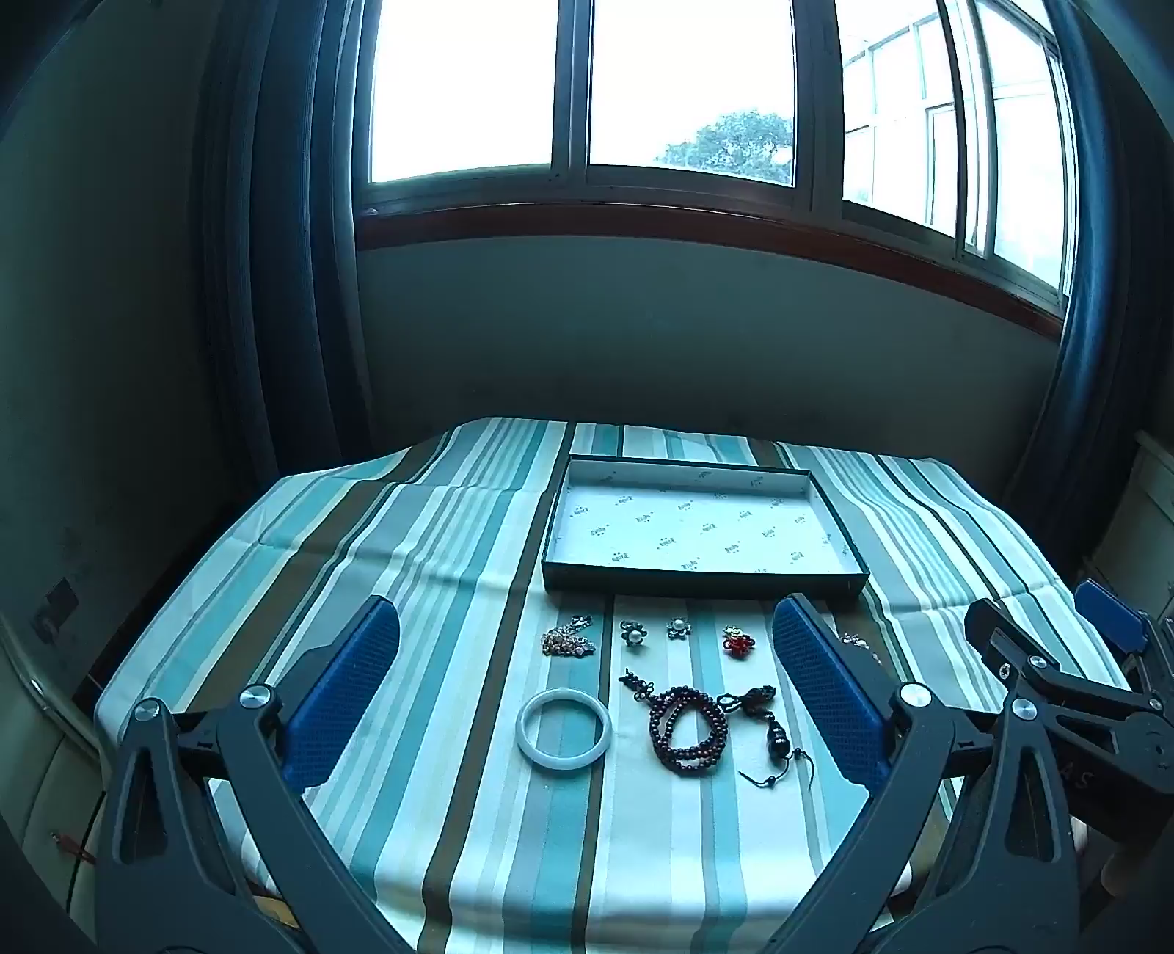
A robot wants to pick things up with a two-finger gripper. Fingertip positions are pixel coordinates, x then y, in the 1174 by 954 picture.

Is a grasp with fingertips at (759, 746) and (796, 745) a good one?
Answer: Yes

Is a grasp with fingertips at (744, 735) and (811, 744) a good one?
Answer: Yes

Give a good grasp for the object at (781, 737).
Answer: [[740, 750], [809, 738]]

